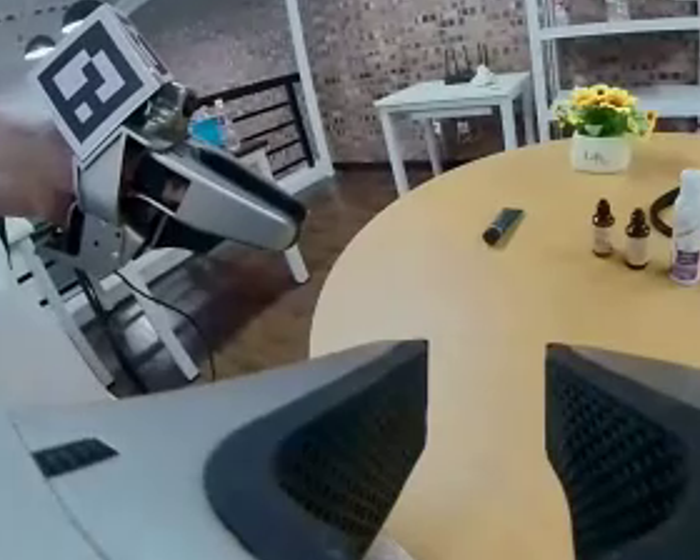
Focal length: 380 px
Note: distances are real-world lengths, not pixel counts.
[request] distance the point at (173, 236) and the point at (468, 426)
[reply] around 28 centimeters
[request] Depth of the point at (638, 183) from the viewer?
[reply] around 53 centimeters
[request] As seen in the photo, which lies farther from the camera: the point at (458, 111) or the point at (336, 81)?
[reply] the point at (336, 81)
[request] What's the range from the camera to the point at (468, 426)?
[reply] around 34 centimeters
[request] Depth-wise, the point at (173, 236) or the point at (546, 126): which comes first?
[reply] the point at (173, 236)
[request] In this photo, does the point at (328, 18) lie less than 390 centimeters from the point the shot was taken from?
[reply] yes
